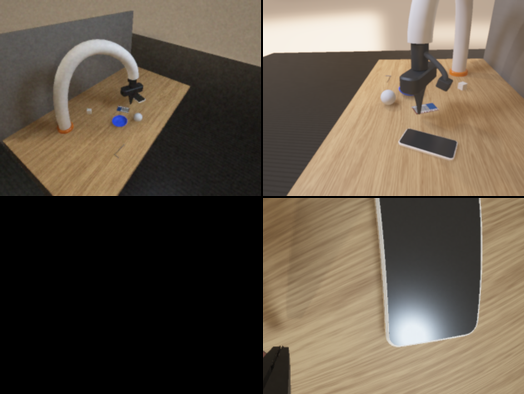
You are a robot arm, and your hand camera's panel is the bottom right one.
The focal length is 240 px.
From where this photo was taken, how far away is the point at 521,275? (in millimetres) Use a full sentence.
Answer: The z-distance from the camera to the point at 521,275 is 178 millimeters.
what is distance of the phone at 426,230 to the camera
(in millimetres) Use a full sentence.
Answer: The distance between the camera and the phone at 426,230 comes out to 141 millimeters.
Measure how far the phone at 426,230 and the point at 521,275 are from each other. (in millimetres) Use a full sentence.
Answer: The real-world distance between the phone at 426,230 and the point at 521,275 is approximately 97 millimeters.
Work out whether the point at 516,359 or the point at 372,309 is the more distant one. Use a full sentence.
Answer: Comparing the point at 372,309 and the point at 516,359, the more distant object is the point at 516,359.
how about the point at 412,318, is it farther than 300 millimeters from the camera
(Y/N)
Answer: N
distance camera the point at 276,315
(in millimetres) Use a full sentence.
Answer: The z-distance from the camera to the point at 276,315 is 145 millimeters.
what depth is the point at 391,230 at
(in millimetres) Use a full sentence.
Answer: The distance between the camera and the point at 391,230 comes out to 136 millimeters.
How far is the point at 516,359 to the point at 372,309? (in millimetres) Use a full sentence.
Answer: The point at 516,359 and the point at 372,309 sit about 155 millimeters from each other.
